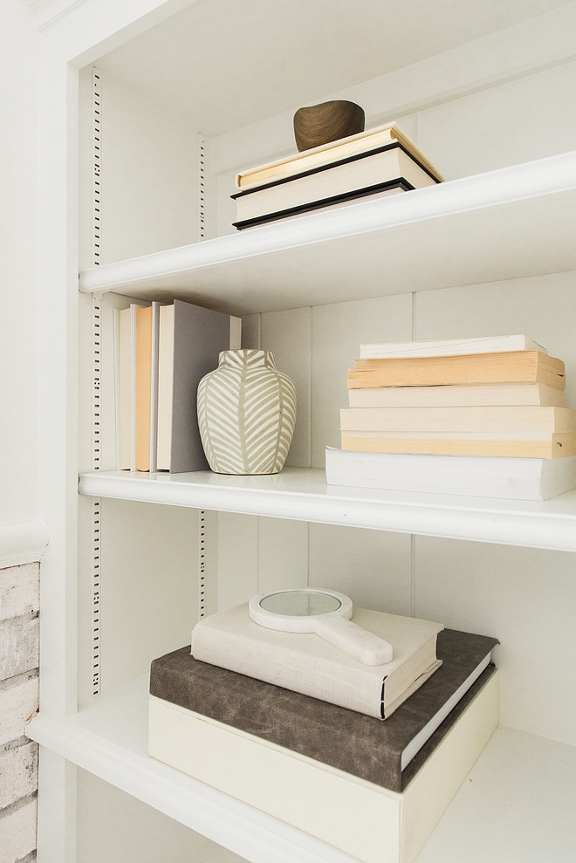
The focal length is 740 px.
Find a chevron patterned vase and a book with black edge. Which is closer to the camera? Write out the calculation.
Chevron patterned vase: at (246, 414), depth: about 78.2 cm
Book with black edge: at (328, 719), depth: about 61.6 cm
Comparison: 61.6 < 78.2
Closer: book with black edge
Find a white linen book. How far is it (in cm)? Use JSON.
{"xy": [324, 659], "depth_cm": 64.2}
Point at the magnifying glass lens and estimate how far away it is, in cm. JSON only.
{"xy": [300, 603], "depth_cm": 75.5}
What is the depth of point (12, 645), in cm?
78.8
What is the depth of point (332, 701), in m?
0.631
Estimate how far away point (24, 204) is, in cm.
79.9
